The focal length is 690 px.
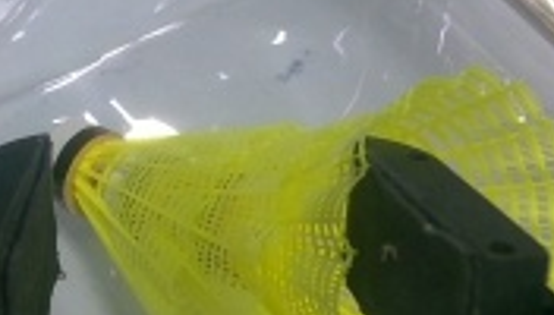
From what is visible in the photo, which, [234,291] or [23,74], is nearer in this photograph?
[234,291]

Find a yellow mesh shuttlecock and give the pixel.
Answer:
(483, 130)

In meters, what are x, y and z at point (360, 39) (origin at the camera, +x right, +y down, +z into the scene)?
(0.028, -0.041, 0.247)

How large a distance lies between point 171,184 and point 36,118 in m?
0.075

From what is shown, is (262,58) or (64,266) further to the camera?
(262,58)

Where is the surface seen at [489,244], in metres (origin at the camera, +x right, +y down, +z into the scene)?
(0.022, 0.009, 0.080)

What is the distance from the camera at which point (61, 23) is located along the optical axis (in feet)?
0.779

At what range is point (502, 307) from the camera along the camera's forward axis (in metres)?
0.078

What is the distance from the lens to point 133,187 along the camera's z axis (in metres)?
0.173

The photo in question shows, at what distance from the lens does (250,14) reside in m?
0.248

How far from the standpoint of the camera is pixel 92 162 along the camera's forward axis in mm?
182

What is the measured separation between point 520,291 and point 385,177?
0.024 metres

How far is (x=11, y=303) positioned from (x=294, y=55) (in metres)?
0.185

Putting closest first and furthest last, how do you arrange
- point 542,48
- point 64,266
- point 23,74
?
1. point 64,266
2. point 23,74
3. point 542,48

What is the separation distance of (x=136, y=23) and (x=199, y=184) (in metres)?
0.098

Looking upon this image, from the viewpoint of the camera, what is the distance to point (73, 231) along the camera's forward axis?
0.201 m

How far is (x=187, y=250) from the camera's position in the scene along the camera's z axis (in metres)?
0.165

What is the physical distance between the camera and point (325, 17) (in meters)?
0.250
